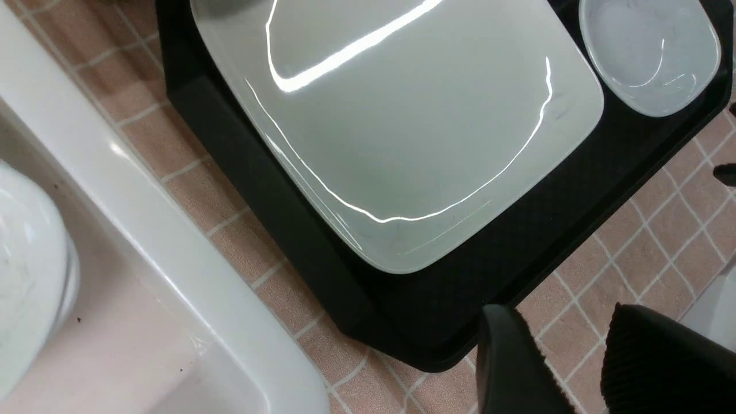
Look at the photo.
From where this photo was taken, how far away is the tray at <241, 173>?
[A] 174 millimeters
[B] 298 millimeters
[B] 298 millimeters
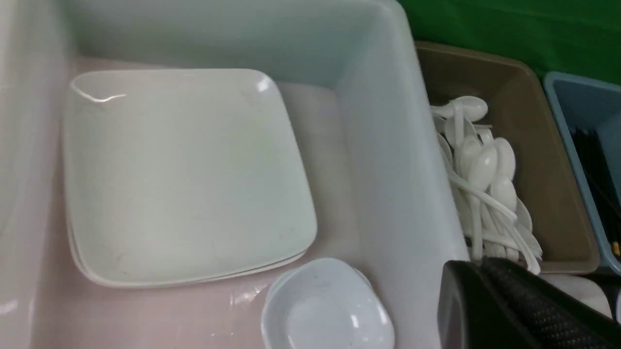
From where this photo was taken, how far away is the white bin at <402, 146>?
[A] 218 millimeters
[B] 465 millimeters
[B] 465 millimeters
